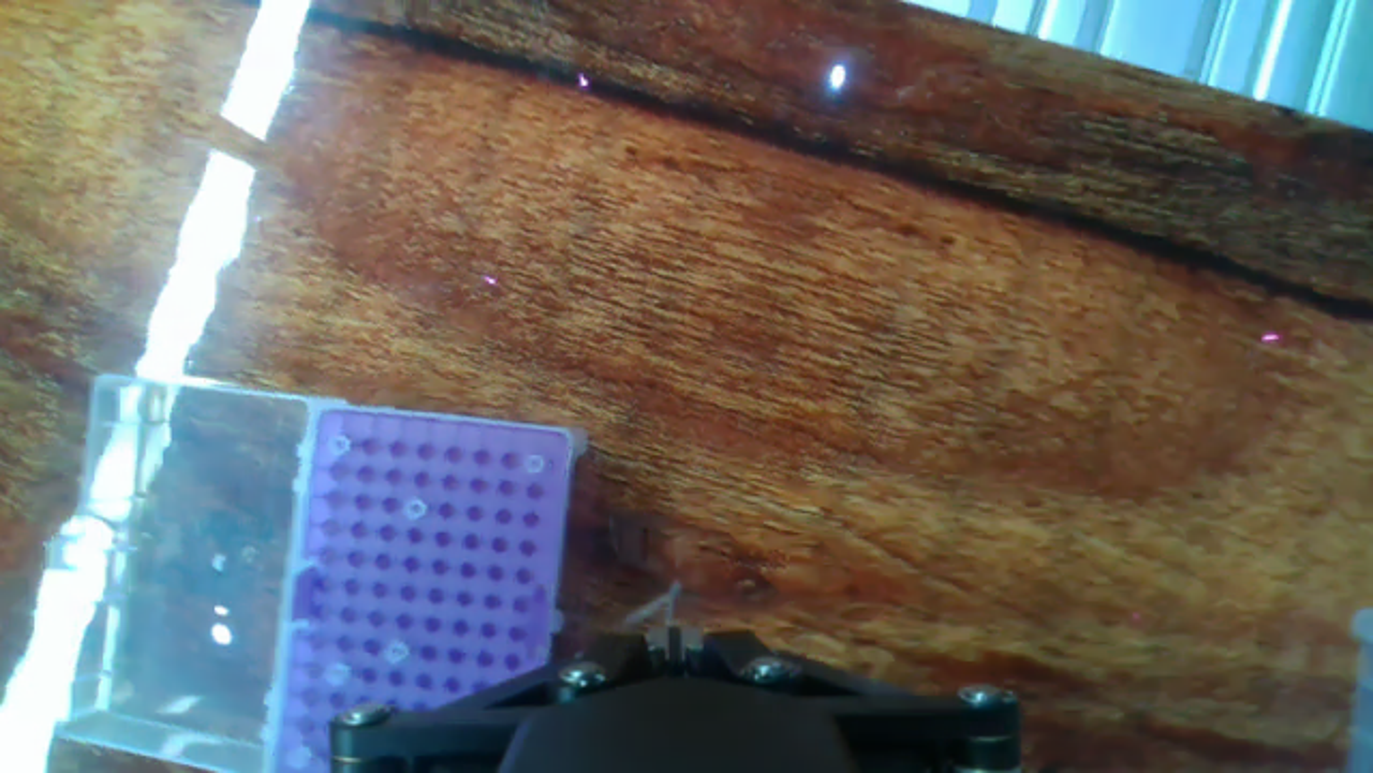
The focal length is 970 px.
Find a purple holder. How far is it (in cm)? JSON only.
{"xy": [432, 540], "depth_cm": 30.5}
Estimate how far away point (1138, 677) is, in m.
0.341
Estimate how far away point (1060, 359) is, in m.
0.345
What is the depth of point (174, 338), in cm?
35.7
